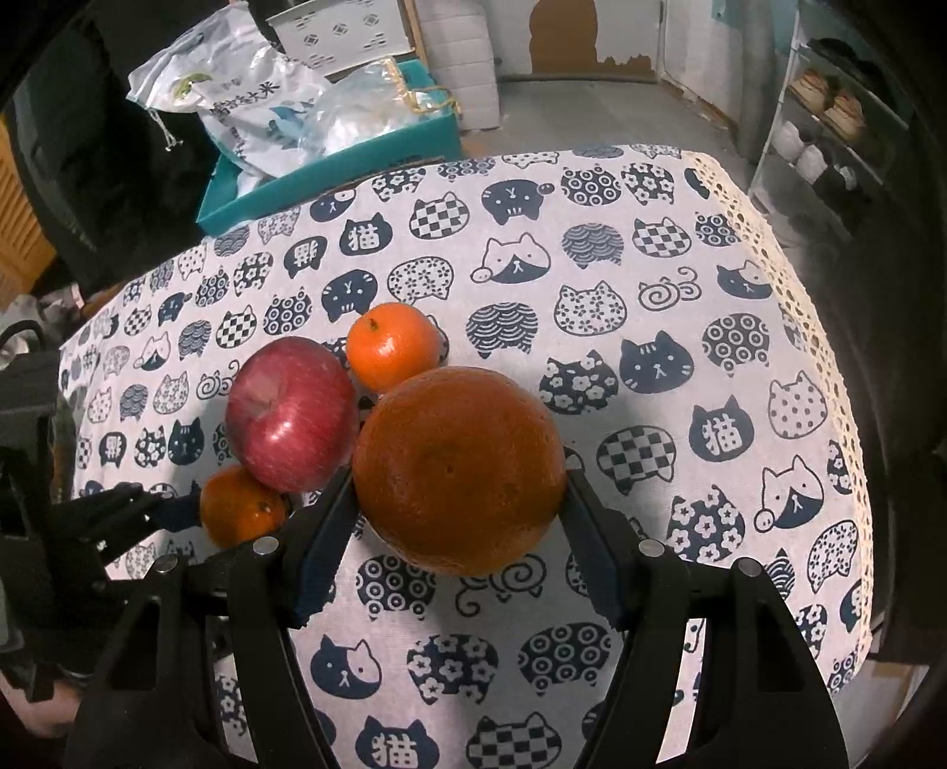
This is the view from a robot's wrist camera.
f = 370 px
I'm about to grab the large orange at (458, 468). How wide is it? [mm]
62 millimeters.
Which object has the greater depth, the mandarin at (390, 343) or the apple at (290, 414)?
The mandarin.
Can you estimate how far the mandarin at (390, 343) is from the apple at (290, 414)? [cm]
5.5 centimeters.
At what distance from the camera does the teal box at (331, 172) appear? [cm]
35.1 centimeters.
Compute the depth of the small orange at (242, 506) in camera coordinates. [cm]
14.4 centimeters.
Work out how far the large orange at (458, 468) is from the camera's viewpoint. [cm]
8.9 centimeters.
